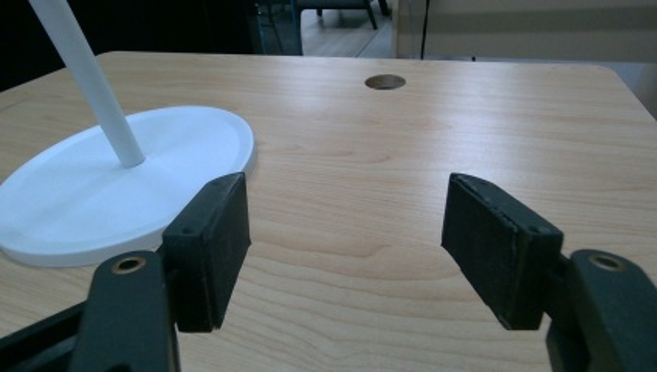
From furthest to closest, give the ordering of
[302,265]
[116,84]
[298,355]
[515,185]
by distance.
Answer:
1. [116,84]
2. [515,185]
3. [302,265]
4. [298,355]

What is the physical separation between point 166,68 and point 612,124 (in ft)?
1.86

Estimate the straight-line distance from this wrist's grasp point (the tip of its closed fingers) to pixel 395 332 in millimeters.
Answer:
87

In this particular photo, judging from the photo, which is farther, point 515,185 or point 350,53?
point 350,53

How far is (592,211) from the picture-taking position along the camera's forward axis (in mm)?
216

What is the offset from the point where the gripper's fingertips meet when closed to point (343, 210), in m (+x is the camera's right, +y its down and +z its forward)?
(0.002, 0.010, 0.124)

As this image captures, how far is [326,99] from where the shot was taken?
382mm

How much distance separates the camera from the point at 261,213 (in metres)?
0.24

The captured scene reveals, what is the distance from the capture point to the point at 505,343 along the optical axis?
0.512ft

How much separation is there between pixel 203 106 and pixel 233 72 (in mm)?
112

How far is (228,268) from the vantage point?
0.273 feet

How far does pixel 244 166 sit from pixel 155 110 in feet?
0.56

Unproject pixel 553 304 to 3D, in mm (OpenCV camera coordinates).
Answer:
(47, 24, 69)

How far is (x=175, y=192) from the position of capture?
25.0 cm

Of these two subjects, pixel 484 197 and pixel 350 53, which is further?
pixel 350 53

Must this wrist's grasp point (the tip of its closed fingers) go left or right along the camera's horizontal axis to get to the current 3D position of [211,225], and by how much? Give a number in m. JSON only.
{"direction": "left", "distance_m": 0.034}

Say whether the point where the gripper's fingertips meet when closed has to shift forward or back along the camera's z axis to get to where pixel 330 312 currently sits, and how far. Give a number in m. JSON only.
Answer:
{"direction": "forward", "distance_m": 0.063}

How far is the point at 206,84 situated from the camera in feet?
1.49

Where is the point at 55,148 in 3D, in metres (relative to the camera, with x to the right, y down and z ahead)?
(-0.261, -0.036, 0.320)

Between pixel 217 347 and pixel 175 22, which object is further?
pixel 175 22

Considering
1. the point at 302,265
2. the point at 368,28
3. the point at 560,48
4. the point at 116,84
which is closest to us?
the point at 302,265

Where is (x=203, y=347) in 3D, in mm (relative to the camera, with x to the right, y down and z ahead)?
(-61, 80, 165)

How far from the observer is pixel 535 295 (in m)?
0.07

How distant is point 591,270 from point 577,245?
166 millimetres

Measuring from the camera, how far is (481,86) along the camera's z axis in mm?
382

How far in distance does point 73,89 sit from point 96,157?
0.874 ft

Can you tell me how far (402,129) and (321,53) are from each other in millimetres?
2525
